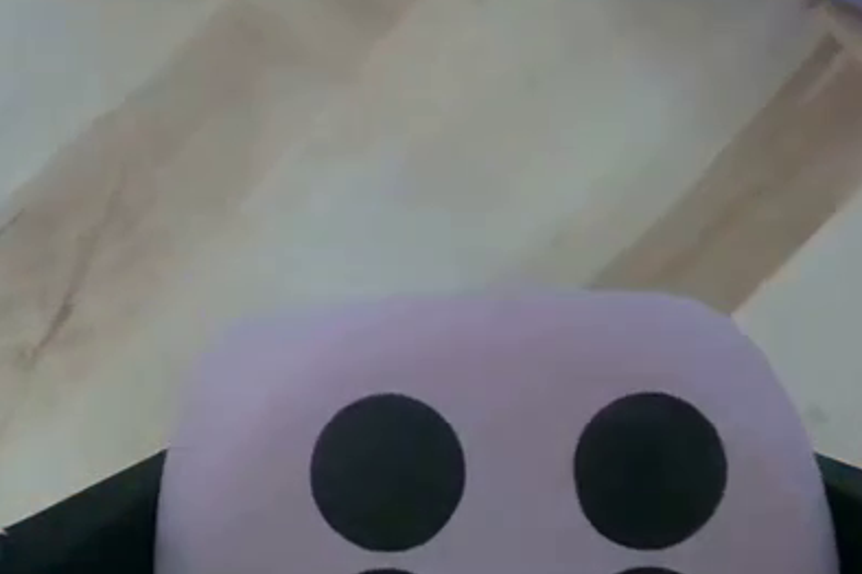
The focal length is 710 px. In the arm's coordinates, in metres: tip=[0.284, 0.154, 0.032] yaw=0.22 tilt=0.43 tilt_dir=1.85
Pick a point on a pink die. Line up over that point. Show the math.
Pink die: at (495, 526)
Going straight down, the gripper lands at: (486, 457)
Error right in the picture ≈ -0.001 m
Error up in the picture ≈ -0.004 m
Picture right, in the arm's axes = (cos(yaw), sin(yaw)) = (cos(0.22), sin(0.22)) = (0.976, 0.218)
Picture up, in the arm's axes = (-sin(yaw), cos(yaw)) = (-0.218, 0.976)
Move = error right · picture right + error up · picture up = -0.001 · (0.976, 0.218) + (-0.004) · (-0.218, 0.976) = (0.000, -0.004) m
Target = tip + move = (0.284, 0.154) + (0.000, -0.004) = (0.284, 0.150) m
Distance to move = √(0.000² + (-0.004)²) = 0.004 m
Lined up before moving (within 0.02 m)? 0.004 < 0.02, so yes
